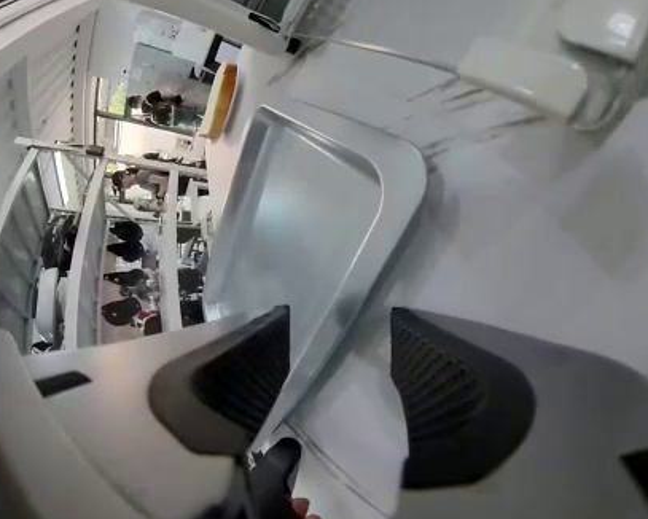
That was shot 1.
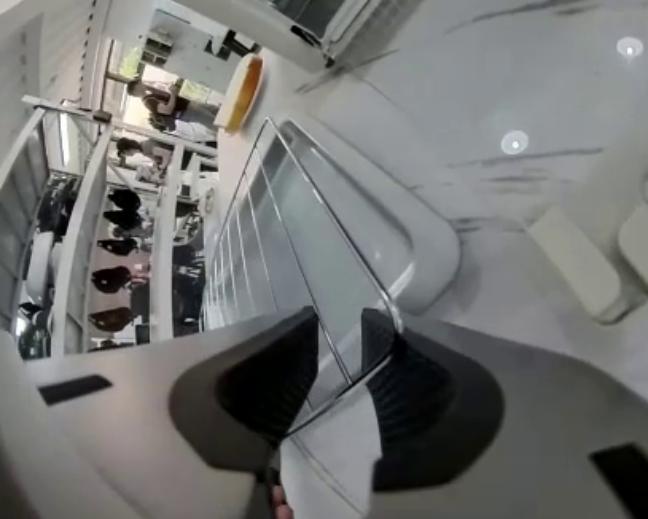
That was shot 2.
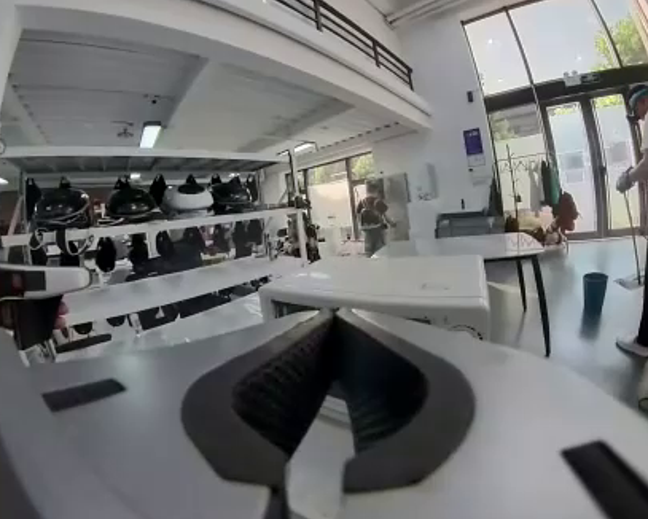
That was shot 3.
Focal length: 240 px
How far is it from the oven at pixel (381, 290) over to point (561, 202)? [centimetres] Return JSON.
{"result_cm": 393.9}
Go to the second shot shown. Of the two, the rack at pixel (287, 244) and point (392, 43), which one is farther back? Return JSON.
{"result": "rack at pixel (287, 244)"}
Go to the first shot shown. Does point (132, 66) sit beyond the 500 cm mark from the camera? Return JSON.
{"result": false}
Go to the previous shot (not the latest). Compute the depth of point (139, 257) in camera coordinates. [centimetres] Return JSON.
{"result_cm": 148.6}
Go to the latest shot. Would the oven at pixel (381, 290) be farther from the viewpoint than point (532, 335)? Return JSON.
{"result": false}
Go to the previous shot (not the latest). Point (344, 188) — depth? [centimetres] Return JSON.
{"result_cm": 16.8}
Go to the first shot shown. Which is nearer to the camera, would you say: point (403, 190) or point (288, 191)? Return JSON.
{"result": "point (403, 190)"}
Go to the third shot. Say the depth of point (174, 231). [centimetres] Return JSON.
{"result_cm": 186.5}
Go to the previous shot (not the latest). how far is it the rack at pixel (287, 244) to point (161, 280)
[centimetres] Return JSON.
{"result_cm": 105.6}
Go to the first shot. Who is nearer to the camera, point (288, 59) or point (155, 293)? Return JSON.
{"result": "point (288, 59)"}
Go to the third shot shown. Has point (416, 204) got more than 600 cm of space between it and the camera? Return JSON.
{"result": false}
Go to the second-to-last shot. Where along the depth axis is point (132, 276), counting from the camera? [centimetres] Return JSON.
{"result_cm": 144.2}
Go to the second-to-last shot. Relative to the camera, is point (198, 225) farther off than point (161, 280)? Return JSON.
{"result": true}
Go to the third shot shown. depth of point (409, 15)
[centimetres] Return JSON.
{"result_cm": 270.2}
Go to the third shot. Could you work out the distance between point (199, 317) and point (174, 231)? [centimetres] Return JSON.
{"result_cm": 76.2}
